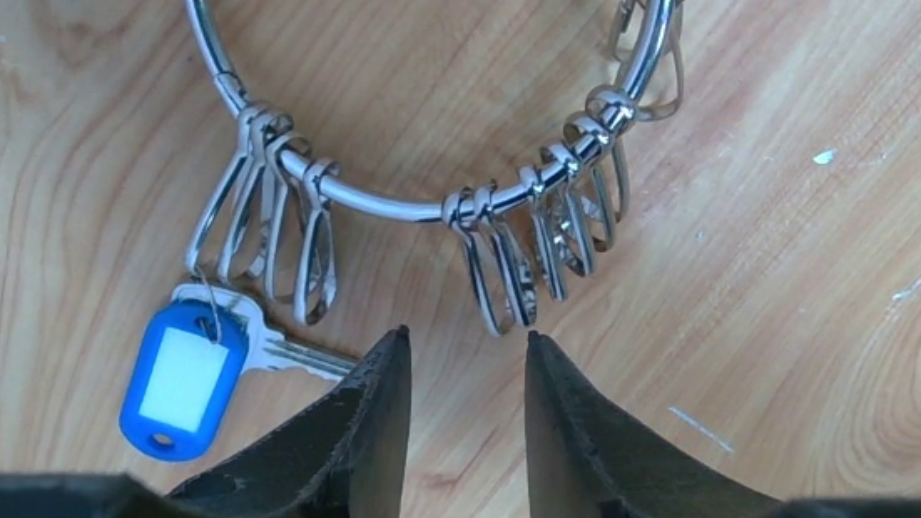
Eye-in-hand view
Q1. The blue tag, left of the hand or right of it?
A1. left

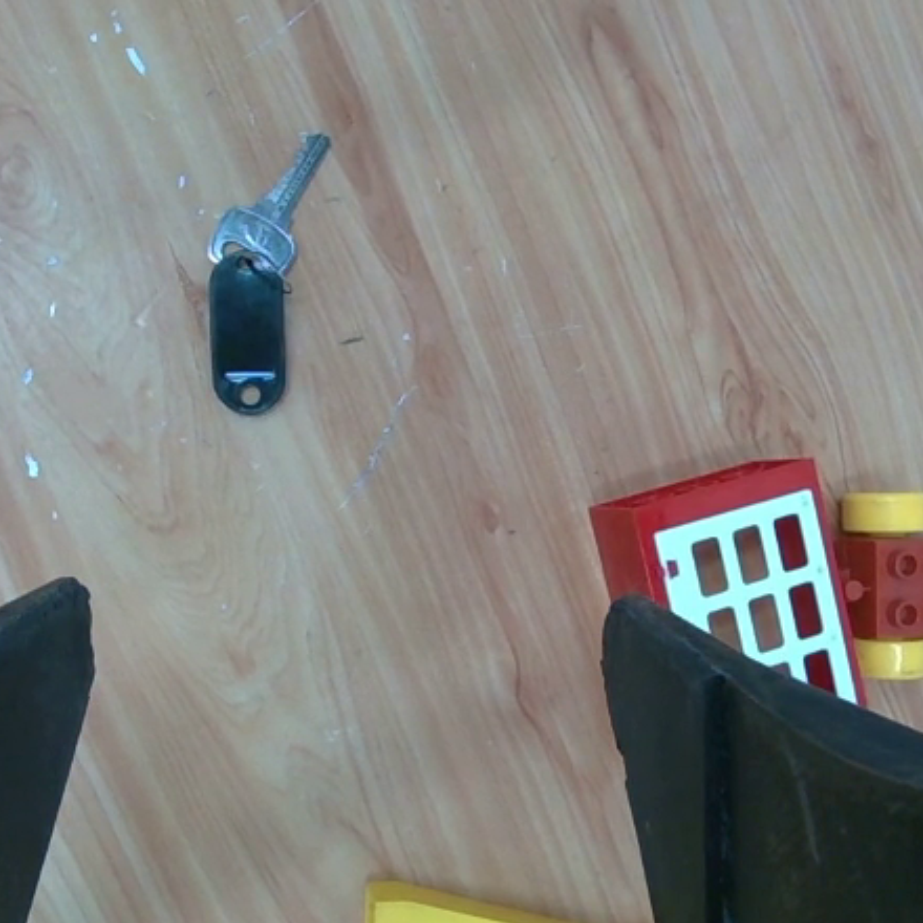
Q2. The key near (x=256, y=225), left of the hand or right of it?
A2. left

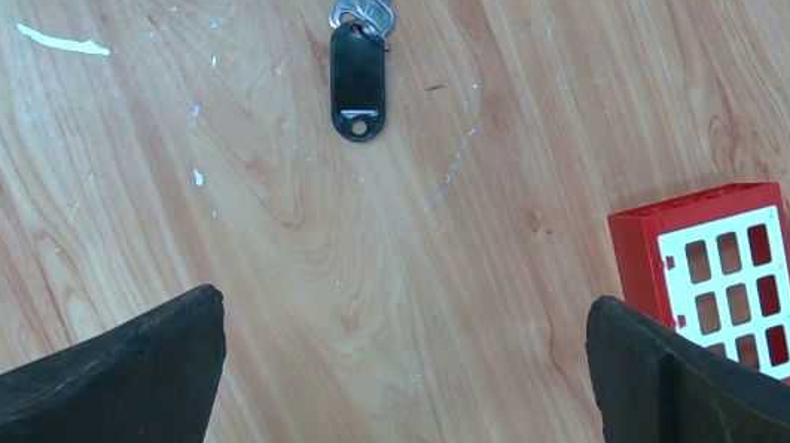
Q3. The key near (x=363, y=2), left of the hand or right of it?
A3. left

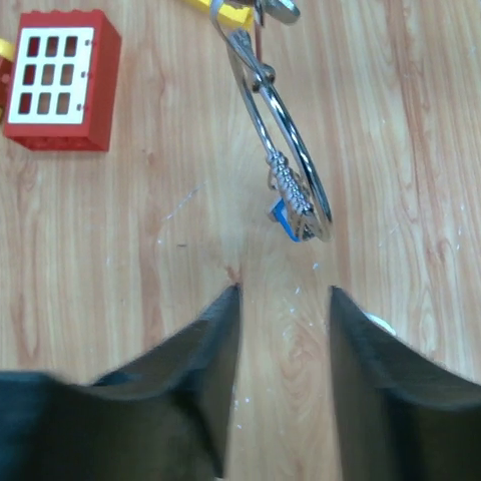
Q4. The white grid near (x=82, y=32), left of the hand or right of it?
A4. left

